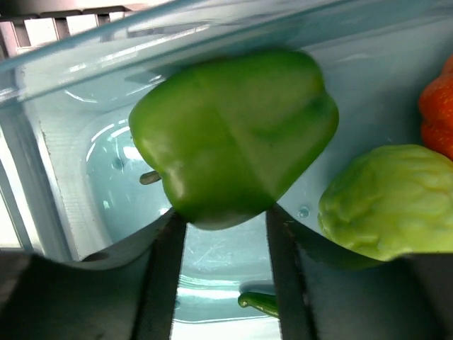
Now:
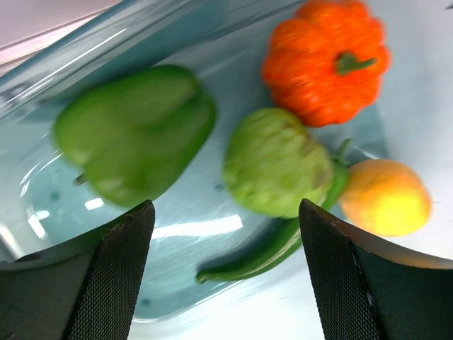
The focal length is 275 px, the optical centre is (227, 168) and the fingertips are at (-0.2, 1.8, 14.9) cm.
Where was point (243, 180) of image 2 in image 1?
[364, 224]
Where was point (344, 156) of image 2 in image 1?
out of view
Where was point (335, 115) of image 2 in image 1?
out of view
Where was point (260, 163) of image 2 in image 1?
[407, 220]
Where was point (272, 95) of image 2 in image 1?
[427, 131]
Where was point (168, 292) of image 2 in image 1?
[203, 301]
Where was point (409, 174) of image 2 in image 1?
out of view
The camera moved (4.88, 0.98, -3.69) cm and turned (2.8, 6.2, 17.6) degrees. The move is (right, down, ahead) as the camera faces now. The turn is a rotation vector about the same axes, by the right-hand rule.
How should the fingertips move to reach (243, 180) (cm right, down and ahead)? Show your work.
Match in image 1: (364, 224)
Lens distortion: small
Without the rotation = (364, 224) rotated by (-2.8, -6.2, -17.6) degrees = (342, 197)
Disparity in x = 342 - 243 = 99 px
Pixels from centre = 342 - 227 = 115 px
Depth = (focal length · move right - pixels from centre · move ahead) / disparity = (275 · 4.88 - 115 · (-3.69)) / 99 = (1342 - (-424.35)) / 99 = 1766.35 / 99 = 17.8 cm
Right of the camera = (x - centre x) · depth / focal length = (243 - 227) · 17.8 / 275 = 1.0 cm
Down from the camera = (y - centre y) · depth / focal length = (180 - 168) · 17.8 / 275 = 0.8 cm
From the fingertips = (right, down, depth) - fingertips = (1.0, 0.8, 17.8) - (-0.2, 1.8, 14.9) = (1.2, -1.0, 2.9) cm
Would closing now pinch that exact spot? no
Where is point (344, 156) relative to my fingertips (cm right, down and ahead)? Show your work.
Match in image 1: out of view, so can't triangulate
Estimated depth ≈ 23.3 cm
Right of the camera = (x - centre x) · depth / focal length = (344 - 227) · 23.3 / 275 = 9.9 cm
Down from the camera = (y - centre y) · depth / focal length = (156 - 168) · 23.3 / 275 = -1.0 cm
From the fingertips = (right, down, depth) - fingertips = (9.9, -1.0, 23.3) - (-0.2, 1.8, 14.9) = (10.1, -2.8, 8.4) cm
Would closing now pinch that exact spot? no
